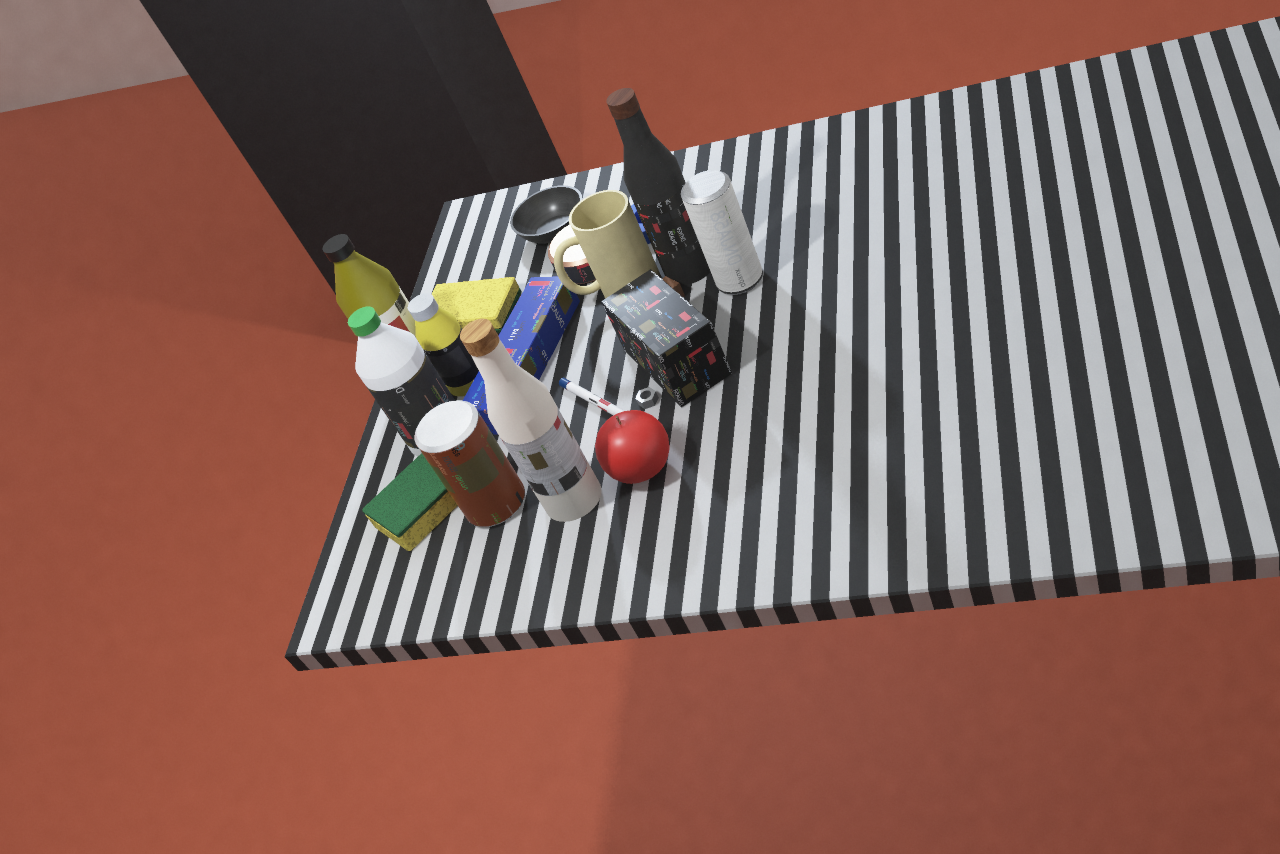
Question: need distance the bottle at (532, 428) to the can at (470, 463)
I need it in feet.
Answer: 0.3 feet.

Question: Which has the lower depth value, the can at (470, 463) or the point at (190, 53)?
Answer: The can at (470, 463).

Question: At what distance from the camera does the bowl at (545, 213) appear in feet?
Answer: 5.4 feet.

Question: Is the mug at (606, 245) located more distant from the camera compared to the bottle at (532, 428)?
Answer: Yep.

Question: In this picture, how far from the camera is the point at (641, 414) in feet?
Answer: 4.1 feet.

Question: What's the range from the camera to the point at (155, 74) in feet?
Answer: 15.2 feet.

